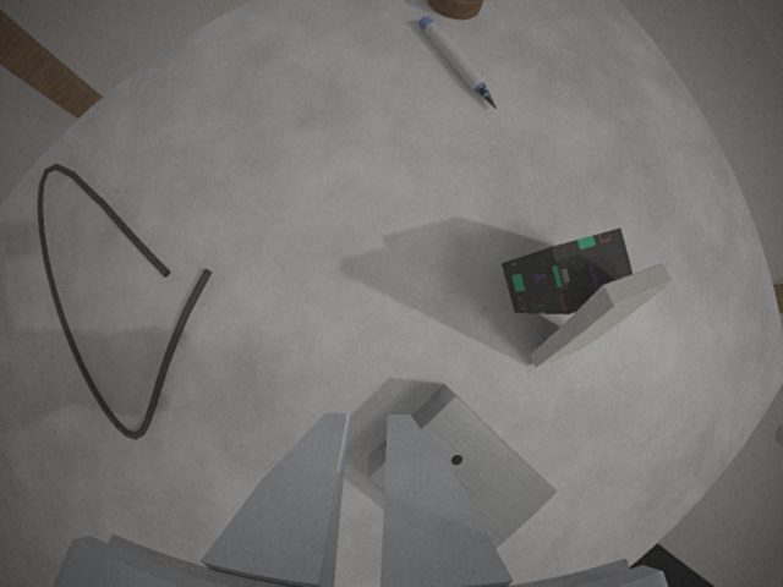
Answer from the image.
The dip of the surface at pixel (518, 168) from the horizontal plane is 0°.
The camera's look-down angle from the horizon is 86°.
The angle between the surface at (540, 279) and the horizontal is 90°.
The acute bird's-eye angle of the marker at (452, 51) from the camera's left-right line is 59°.
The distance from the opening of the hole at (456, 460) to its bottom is 1 centimetre.
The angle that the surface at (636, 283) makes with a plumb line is 66°.
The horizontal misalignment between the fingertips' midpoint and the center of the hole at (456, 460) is 7 centimetres.
